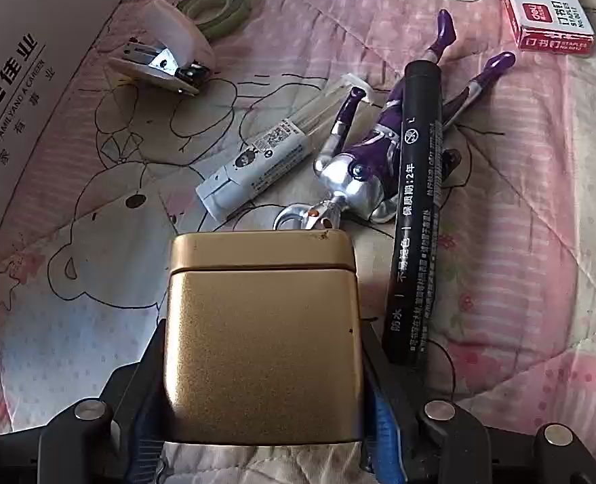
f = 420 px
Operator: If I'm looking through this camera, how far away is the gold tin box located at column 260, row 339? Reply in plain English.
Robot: The gold tin box located at column 260, row 339 has a depth from the camera of 91 mm.
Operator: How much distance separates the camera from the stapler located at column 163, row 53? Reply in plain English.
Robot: Along the camera's viewing axis, the stapler located at column 163, row 53 is 181 mm out.
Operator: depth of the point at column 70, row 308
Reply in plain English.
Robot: The camera is separated from the point at column 70, row 308 by 162 mm.
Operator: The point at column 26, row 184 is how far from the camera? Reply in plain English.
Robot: The camera is separated from the point at column 26, row 184 by 204 mm.
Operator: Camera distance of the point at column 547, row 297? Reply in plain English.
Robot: The z-distance from the camera to the point at column 547, row 297 is 118 mm.
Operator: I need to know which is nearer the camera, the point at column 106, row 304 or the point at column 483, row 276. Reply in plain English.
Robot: For the point at column 106, row 304 versus the point at column 483, row 276, closer to the camera is the point at column 483, row 276.
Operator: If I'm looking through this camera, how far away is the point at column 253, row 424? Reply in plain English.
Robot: The range from the camera to the point at column 253, row 424 is 84 mm.
